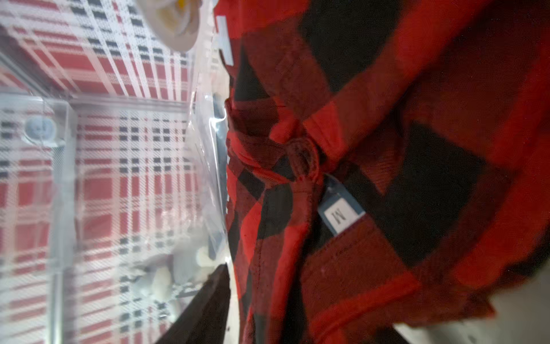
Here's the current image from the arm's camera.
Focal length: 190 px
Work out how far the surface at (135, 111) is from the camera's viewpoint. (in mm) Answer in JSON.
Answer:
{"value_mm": 728}
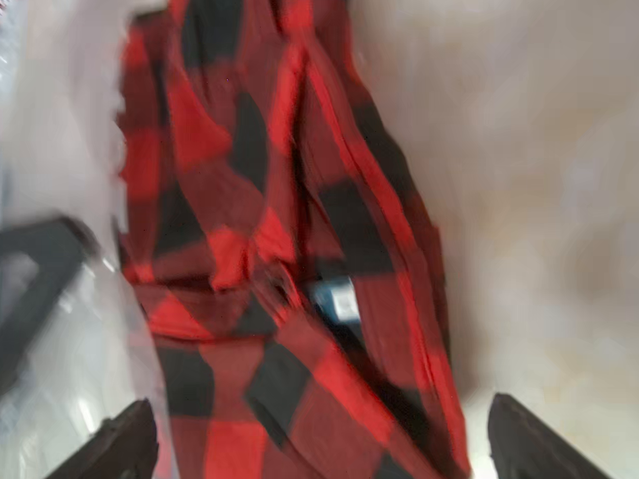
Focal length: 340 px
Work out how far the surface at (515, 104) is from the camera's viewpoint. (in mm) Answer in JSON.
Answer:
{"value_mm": 139}
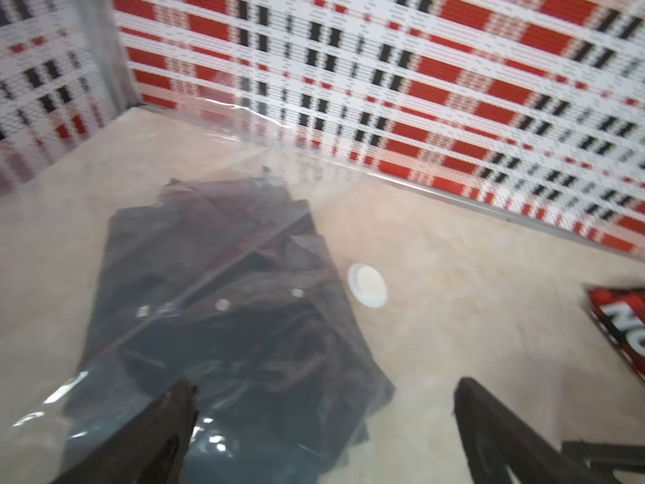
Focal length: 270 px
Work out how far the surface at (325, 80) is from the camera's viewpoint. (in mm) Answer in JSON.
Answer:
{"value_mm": 453}
